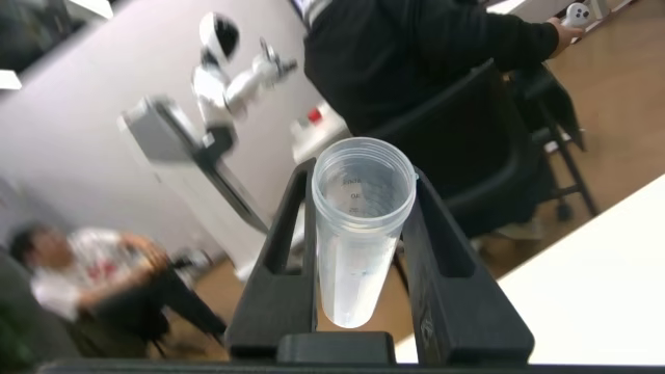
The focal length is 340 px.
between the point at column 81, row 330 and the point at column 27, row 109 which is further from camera The point at column 27, row 109
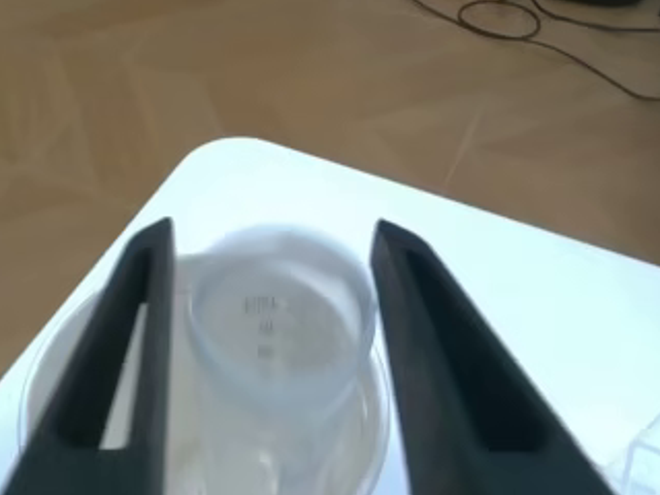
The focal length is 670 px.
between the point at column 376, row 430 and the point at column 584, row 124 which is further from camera The point at column 584, row 124
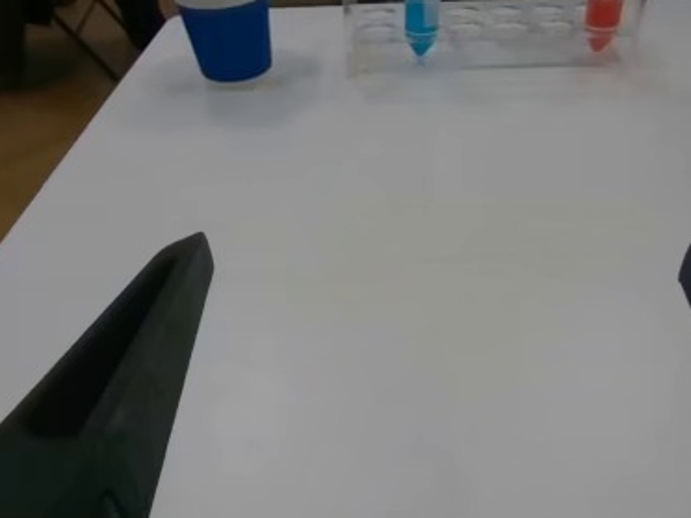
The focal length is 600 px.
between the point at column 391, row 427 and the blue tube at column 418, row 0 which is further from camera The blue tube at column 418, row 0
